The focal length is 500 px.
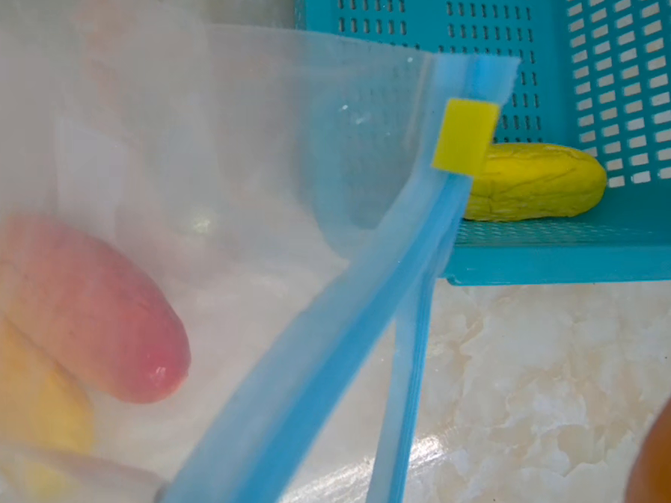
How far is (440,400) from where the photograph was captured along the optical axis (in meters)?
0.363

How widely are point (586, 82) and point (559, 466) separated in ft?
0.795

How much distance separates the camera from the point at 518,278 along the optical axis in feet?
0.866

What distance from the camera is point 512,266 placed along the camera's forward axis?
0.263m

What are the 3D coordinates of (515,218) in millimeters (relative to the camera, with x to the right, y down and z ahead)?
(104, -20, 355)

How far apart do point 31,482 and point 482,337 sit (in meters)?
0.294

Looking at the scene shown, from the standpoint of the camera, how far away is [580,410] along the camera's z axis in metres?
0.407

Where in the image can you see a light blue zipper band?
(328,354)

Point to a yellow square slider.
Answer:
(466,135)

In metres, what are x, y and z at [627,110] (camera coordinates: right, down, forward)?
(0.175, -0.085, 0.383)

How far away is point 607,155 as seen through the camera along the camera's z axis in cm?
39.1

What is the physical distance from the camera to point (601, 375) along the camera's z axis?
416 millimetres

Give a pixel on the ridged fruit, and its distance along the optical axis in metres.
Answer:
[535, 180], 0.340 metres

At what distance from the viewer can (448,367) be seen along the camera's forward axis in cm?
36.7

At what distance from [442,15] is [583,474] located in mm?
305

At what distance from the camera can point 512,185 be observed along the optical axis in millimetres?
334

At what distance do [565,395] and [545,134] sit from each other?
167 millimetres

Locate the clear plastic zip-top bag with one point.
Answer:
[96, 119]
